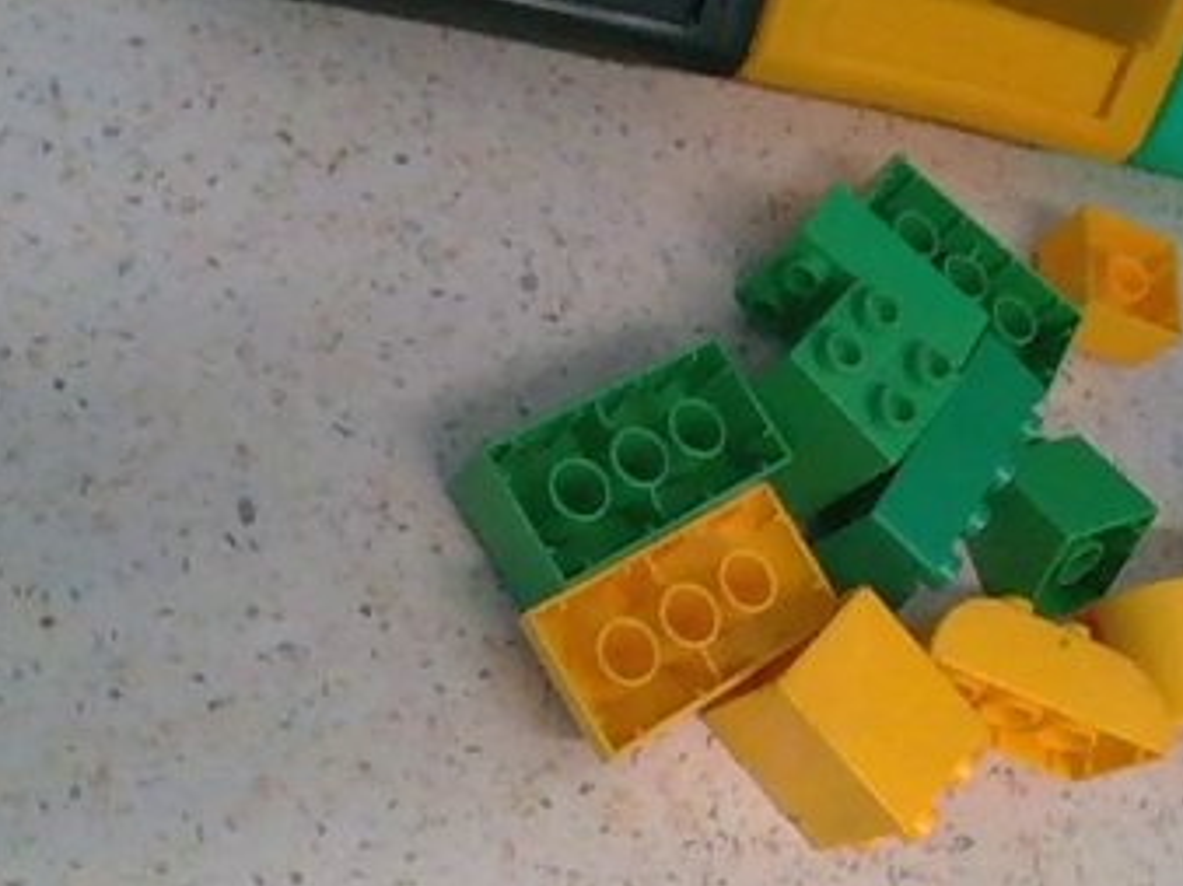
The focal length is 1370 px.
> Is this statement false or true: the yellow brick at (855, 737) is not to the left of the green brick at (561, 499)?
true
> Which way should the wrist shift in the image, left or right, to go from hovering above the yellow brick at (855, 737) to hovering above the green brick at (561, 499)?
left
